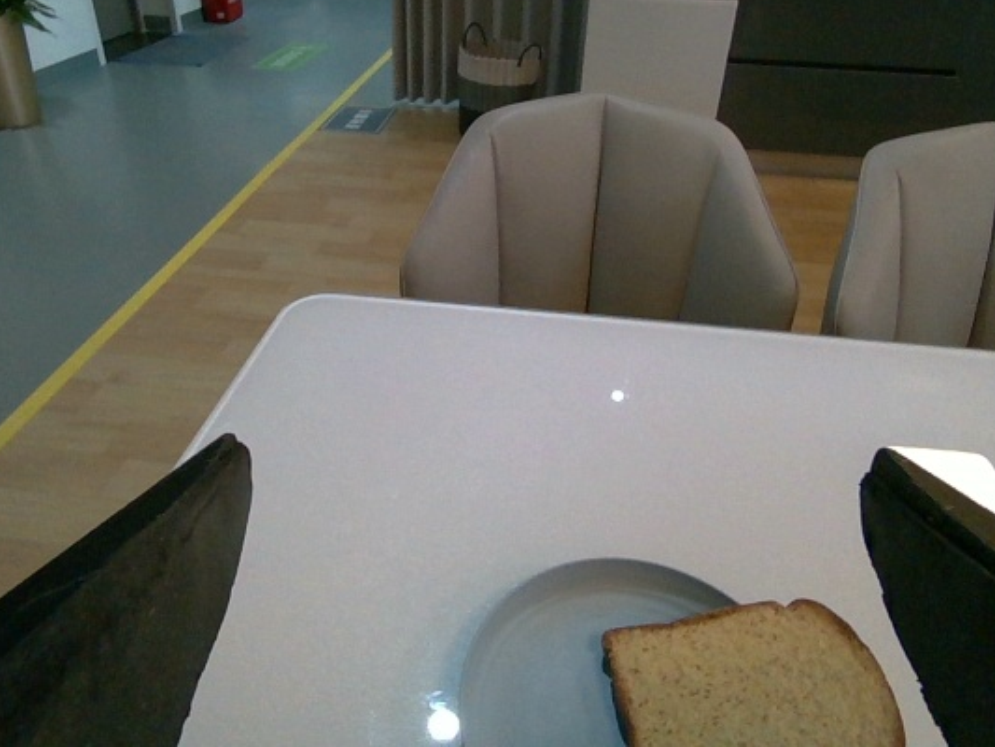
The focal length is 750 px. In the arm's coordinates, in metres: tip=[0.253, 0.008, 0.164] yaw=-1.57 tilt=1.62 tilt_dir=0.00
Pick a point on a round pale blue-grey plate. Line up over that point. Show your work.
Round pale blue-grey plate: at (532, 673)
Where the gripper would land: below the image
Error right in the image ≈ 0.031 m
Error up in the image ≈ 0.216 m
Image right, in the arm's axes = (cos(yaw), sin(yaw)) = (cos(-1.57), sin(-1.57)) = (0.001, -1.000)
Image up, in the arm's axes = (-sin(yaw), cos(yaw)) = (1.000, 0.001)
Move = error right × image right + error up × image up = 0.031 × (0.001, -1.000) + 0.216 × (1.000, 0.001) = (0.216, -0.031) m
Goal = tip + move = (0.253, 0.008) + (0.216, -0.031) = (0.469, -0.023) m
Length of the move = √(0.216² + (-0.031)²) = 0.218 m
Already lined up (within 0.02 m)? 0.218 ≥ 0.02, so no
